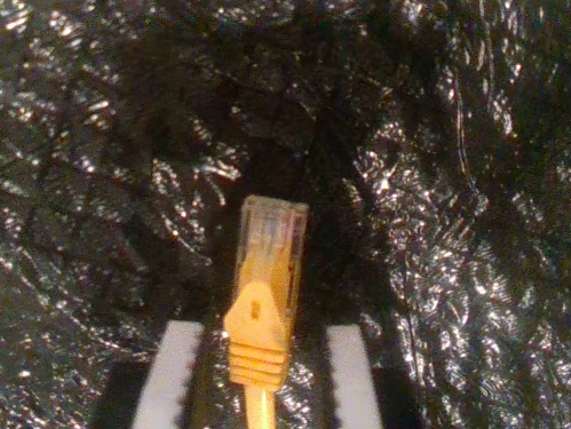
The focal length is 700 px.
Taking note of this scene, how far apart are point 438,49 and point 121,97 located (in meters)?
0.06

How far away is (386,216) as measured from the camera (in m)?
0.15

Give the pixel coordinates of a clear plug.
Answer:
(270,233)

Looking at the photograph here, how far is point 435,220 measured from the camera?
0.492 ft

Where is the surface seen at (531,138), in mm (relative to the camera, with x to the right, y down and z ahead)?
(51, -16, 147)

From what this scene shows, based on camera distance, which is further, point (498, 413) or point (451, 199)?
point (498, 413)

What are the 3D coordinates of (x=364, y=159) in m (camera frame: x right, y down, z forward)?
(0.016, -0.011, 0.142)

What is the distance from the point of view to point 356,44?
0.13 meters

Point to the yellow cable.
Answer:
[259, 422]

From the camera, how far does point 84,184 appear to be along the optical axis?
0.13 metres

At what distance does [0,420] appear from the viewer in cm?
15.1

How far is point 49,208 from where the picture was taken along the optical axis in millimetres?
135

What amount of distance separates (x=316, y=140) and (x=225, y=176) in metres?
0.02

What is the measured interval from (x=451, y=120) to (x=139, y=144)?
0.06 m

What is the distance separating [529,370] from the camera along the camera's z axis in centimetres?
17.0

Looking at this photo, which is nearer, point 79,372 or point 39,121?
point 39,121

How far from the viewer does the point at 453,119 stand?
142 mm

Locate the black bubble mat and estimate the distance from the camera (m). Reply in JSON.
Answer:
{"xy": [65, 148], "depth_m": 0.131}

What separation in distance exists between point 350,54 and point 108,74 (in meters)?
0.05
